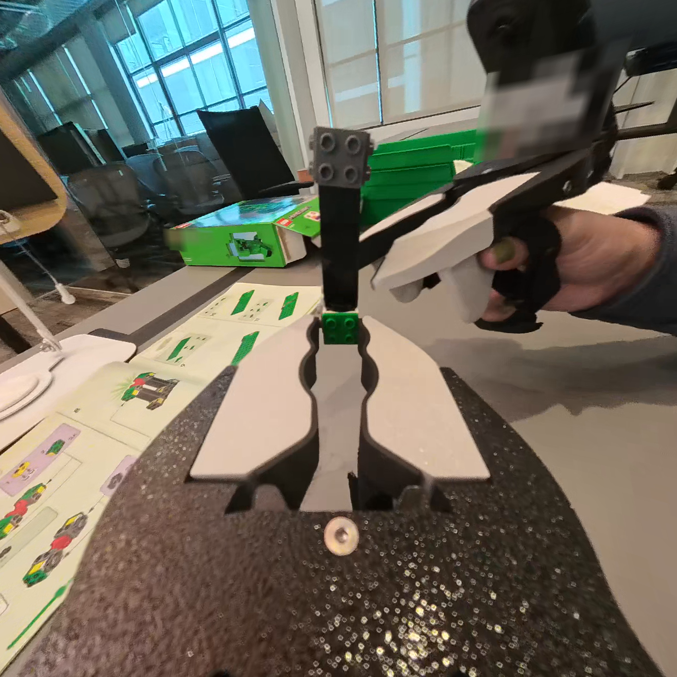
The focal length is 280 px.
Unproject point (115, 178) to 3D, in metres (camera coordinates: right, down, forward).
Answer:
(-2.176, -1.559, 2.776)

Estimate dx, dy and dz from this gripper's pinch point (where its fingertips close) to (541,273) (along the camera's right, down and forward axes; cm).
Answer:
(10.6, -2.5, 0.4)

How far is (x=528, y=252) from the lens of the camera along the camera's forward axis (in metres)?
0.140

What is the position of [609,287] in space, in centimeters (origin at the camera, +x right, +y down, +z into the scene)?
(16.8, -3.2, 17.6)

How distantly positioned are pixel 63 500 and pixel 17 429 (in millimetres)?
128

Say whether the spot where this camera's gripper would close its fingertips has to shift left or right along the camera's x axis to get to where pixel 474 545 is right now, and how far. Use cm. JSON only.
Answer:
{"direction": "right", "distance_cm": 2.3}

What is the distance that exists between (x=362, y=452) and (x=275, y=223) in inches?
17.40

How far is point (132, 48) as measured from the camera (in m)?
4.032

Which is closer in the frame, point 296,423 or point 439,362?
point 296,423

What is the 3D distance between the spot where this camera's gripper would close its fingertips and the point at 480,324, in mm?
114

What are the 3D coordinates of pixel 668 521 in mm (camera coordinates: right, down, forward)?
(162, 90, 139)

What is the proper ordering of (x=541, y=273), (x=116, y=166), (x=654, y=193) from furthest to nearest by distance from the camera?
(x=116, y=166) > (x=654, y=193) > (x=541, y=273)

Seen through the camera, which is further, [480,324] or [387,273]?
[480,324]

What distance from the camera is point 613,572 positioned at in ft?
0.421

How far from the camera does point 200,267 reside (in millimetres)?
587

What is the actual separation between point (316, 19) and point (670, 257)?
4727 millimetres

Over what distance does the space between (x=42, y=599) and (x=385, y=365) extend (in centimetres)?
23.2

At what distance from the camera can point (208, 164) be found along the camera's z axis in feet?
10.659

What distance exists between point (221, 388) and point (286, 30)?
467.0cm

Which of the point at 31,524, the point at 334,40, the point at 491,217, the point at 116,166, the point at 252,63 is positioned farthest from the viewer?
the point at 252,63

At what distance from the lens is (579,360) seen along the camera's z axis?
0.748 feet

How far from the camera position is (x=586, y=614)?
44 millimetres

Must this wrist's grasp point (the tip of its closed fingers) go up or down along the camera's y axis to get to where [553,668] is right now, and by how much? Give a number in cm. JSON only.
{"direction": "down", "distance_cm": 5.2}

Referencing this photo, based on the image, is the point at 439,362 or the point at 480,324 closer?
the point at 480,324

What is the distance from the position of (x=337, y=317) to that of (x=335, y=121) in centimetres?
463.6

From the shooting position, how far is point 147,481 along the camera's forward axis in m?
0.062

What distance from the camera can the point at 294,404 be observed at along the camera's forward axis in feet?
0.265
